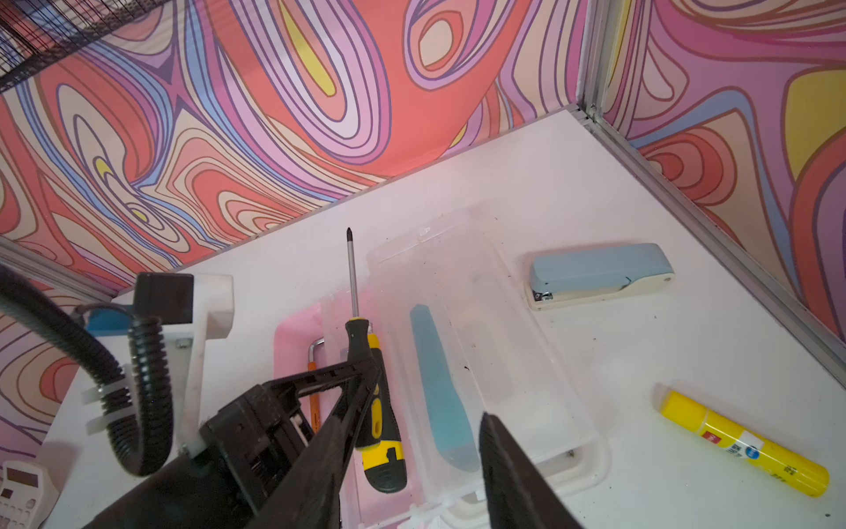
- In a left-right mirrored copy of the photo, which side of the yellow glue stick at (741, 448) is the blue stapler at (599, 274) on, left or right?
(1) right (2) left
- (1)
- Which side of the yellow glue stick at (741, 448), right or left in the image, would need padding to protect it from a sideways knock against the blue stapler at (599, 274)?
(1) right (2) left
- (2)
